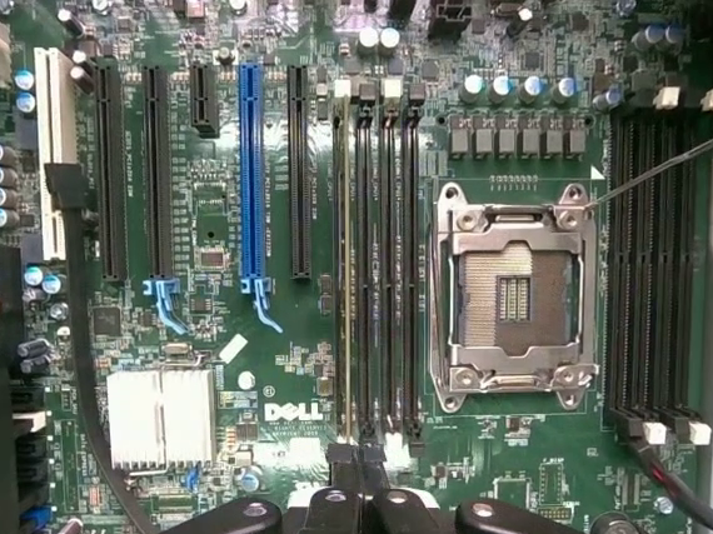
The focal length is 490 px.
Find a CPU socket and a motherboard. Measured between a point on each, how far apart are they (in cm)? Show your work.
CPU socket: pixel (512, 278), depth ~ 22.1 cm
Motherboard: pixel (359, 238), depth ~ 22.0 cm
Difference in the image plane ~ 7.1 cm
Depth difference = 22.1 - 22.0 = 0.1 cm
Total distance = sqrt(difference in the image plane**2 + depth difference**2) = sqrt(7.1**2 + 0.1**2) = 7.1 cm
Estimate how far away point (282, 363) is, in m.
0.22
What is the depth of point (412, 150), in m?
0.22
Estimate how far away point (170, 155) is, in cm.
21.7
